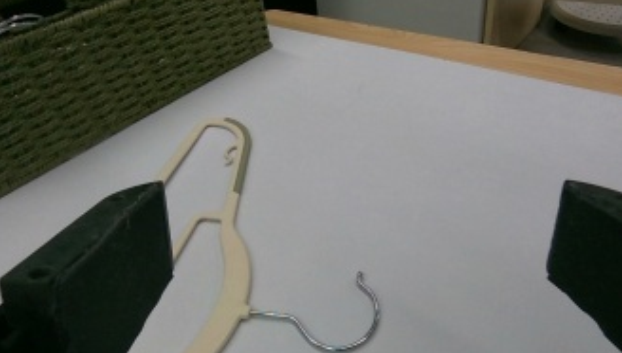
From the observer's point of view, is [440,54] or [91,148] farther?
[440,54]

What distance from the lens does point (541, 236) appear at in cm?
25.9

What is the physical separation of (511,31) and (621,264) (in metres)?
1.793

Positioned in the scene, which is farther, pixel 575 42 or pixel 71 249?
pixel 575 42

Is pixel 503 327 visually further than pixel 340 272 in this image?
No

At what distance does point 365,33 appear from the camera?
58.9cm

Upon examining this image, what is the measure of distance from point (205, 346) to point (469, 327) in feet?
0.485

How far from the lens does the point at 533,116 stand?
353mm

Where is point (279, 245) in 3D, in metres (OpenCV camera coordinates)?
(-0.022, 0.048, 0.289)

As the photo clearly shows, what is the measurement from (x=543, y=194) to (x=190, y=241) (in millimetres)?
255

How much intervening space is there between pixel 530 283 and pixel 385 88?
0.252m

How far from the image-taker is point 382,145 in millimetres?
358

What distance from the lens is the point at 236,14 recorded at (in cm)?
49.9

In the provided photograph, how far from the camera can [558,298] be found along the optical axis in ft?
0.740

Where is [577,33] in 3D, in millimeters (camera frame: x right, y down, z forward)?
(1138, -612, 1708)

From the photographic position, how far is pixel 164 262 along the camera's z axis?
0.291 ft

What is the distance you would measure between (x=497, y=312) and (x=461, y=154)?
0.141 metres

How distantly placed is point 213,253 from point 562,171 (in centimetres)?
26.1

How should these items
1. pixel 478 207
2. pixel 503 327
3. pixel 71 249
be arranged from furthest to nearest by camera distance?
pixel 478 207, pixel 503 327, pixel 71 249

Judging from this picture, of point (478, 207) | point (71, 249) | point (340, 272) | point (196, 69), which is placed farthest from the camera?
point (196, 69)

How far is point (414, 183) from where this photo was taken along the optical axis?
315 mm

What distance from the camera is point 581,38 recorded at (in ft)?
5.467

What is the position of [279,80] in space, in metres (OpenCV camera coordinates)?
(-0.036, -0.112, 0.481)
